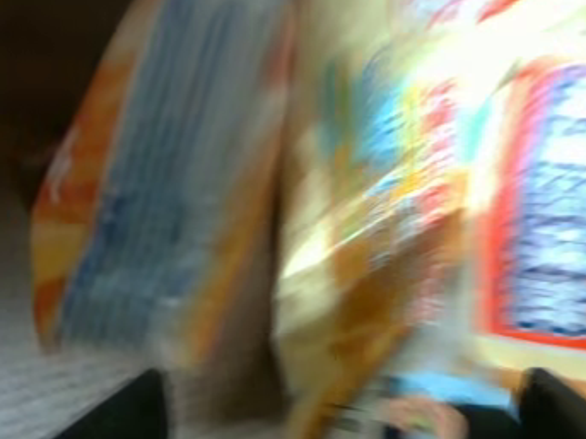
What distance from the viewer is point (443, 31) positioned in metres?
0.121

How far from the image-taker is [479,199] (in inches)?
5.85

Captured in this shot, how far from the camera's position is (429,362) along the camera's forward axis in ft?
0.454

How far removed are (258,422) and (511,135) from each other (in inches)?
4.52

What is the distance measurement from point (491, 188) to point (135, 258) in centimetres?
9.6

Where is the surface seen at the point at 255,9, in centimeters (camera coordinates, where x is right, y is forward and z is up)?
(-1.0, 14.7, 5.6)

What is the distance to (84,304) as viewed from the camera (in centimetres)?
14.4

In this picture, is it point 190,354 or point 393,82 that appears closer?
point 393,82

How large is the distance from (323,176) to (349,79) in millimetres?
26

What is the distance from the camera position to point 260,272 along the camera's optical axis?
0.556 feet

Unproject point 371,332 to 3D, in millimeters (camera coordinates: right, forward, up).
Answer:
(20, 143, -29)

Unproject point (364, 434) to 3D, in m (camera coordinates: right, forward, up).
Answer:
(0.017, 0.132, -0.051)

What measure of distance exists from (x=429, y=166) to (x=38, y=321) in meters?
0.105

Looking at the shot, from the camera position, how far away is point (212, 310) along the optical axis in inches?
6.36

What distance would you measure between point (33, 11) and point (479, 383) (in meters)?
0.140

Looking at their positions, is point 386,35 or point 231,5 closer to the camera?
point 386,35

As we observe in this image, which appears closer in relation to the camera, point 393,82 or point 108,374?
point 393,82

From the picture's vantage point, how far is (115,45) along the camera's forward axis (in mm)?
138

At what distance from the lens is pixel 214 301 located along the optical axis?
0.161 m

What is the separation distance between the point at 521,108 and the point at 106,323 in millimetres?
118

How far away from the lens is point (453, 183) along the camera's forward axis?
0.476 feet
